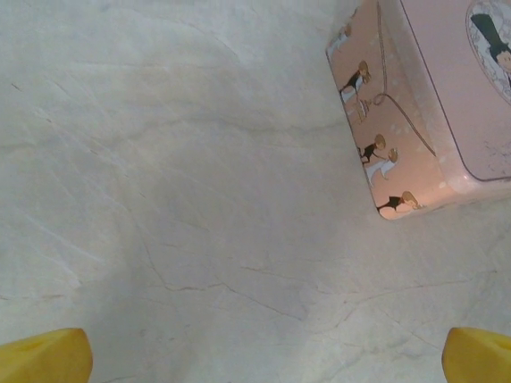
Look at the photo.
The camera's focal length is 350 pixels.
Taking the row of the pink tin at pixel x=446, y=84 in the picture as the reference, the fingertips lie below it.
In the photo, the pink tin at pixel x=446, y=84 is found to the right of the gripper.
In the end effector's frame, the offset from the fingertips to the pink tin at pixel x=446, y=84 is 12.3 cm to the right, 4.9 cm up and 18.2 cm forward.
